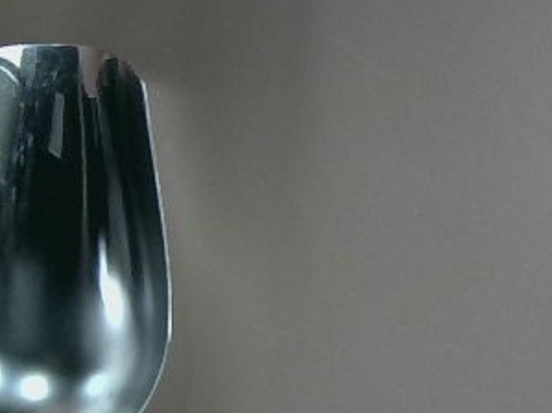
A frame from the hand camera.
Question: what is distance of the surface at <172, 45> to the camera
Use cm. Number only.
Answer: 31.8

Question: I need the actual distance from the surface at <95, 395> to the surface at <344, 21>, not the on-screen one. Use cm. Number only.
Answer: 15.8

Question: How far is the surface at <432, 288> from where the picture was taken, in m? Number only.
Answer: 0.319

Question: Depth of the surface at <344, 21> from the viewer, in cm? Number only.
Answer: 31.2

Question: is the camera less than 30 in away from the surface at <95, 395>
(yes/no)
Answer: Yes

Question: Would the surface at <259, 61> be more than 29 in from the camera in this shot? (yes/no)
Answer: No

